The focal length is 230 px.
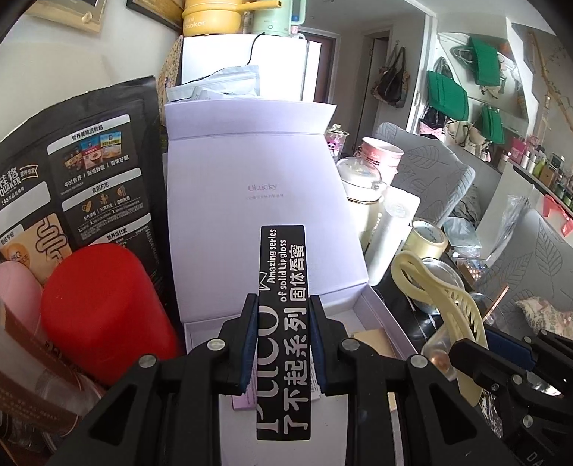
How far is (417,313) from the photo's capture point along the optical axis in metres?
0.306

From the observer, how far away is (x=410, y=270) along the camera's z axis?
106mm

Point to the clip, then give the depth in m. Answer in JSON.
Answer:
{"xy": [438, 299], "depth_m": 0.105}

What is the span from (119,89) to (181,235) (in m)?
0.166

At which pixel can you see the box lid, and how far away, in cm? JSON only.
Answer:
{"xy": [259, 198], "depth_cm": 26.0}

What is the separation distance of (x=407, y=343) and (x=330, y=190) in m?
0.211

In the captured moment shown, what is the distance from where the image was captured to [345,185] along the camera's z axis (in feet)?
1.000

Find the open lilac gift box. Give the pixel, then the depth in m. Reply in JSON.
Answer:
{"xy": [375, 310], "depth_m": 0.257}

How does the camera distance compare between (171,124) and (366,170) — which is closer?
(171,124)

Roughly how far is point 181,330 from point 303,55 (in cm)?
91.5

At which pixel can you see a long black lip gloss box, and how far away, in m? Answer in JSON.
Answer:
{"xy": [284, 288], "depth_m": 0.113}

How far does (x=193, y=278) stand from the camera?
213 mm

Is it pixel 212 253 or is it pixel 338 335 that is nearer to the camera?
pixel 338 335

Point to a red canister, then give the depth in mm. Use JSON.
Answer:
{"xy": [106, 310], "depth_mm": 103}

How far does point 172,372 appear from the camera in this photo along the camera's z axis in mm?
64

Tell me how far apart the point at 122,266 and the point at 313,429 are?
0.761 feet

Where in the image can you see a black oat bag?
[73,176]

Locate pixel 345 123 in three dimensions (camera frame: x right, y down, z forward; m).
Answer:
(0.850, -1.585, 2.958)

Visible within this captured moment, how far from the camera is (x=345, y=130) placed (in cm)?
297.7

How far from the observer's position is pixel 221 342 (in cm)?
7.8

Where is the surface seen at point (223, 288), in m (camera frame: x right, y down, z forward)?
(-0.063, 0.056, 0.219)

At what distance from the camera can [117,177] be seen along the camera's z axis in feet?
0.539
